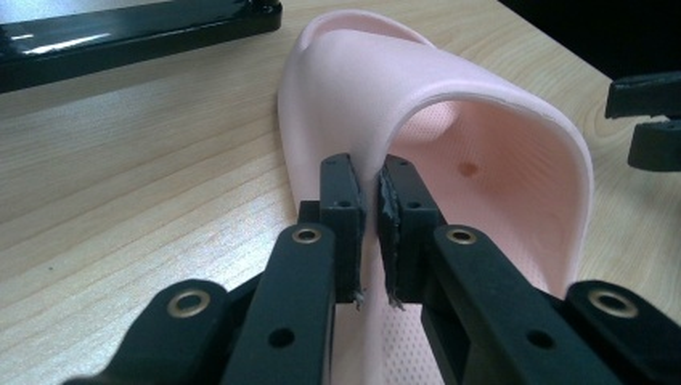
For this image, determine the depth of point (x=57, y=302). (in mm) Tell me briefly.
In camera coordinates, point (x=57, y=302) has a depth of 111 mm.
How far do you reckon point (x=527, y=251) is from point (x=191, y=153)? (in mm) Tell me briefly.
Taking depth into account, point (x=527, y=251) and point (x=191, y=153) are 146 mm apart.
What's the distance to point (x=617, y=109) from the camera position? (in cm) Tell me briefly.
From the lens, point (x=617, y=109) is about 21.7 cm away.
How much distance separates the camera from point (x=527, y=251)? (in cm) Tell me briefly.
The camera is separated from point (x=527, y=251) by 13.4 cm.
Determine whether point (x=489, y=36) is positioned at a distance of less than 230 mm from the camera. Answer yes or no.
No.
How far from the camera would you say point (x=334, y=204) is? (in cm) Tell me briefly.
Looking through the camera, point (x=334, y=204) is about 7.9 cm away.
